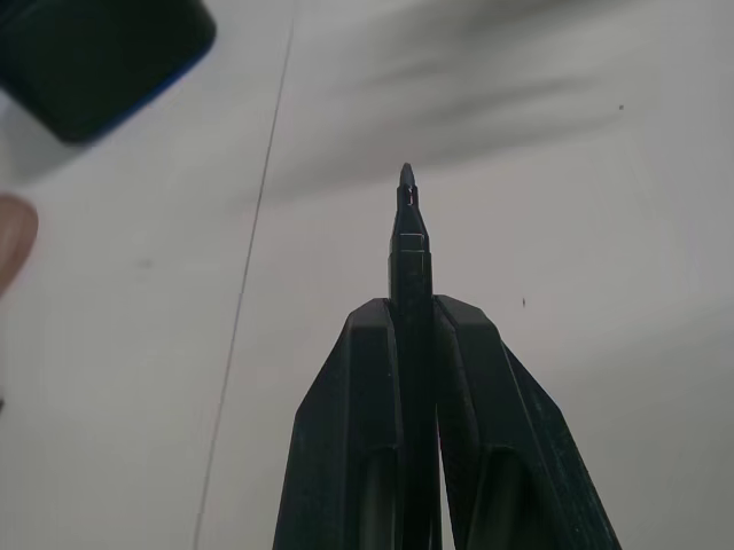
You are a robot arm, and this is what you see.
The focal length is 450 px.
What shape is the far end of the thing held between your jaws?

Tapered to a narrow tip

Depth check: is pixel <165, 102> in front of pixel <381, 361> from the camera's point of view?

No

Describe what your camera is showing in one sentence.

Two dark gripper jaws hold a dark, pen-like object with its tip pointing away over a pale surface, with a blurry dark object in the top left corner.

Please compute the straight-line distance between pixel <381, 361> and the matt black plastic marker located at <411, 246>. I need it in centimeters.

3.3

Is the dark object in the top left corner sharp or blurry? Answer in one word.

Blurry

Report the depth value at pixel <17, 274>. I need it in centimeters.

38.2

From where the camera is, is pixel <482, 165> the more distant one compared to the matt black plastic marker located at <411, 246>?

Yes

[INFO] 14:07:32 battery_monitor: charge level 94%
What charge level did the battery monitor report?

94%

